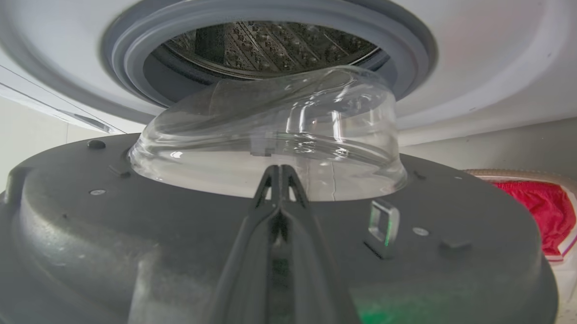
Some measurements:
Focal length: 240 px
How far away from the viewer does the spot at pixel (515, 108) sit?
[A] 31 cm
[B] 14 cm
[C] 7 cm
[D] 67 cm
-> [A] 31 cm
How far away from the viewer does the spot at pixel (7, 86) sit?
[A] 22 cm
[B] 46 cm
[C] 192 cm
[D] 94 cm
-> [A] 22 cm
How far away from the viewer does the spot at pixel (534, 203) sit?
[A] 38 cm
[B] 219 cm
[C] 69 cm
[D] 123 cm
-> [A] 38 cm
How far away from the viewer does the spot at pixel (426, 34) sit?
[A] 19 cm
[B] 9 cm
-> [A] 19 cm
How far away from the viewer does the spot at pixel (518, 158) sit?
[A] 47 cm
[B] 100 cm
[C] 22 cm
-> [A] 47 cm
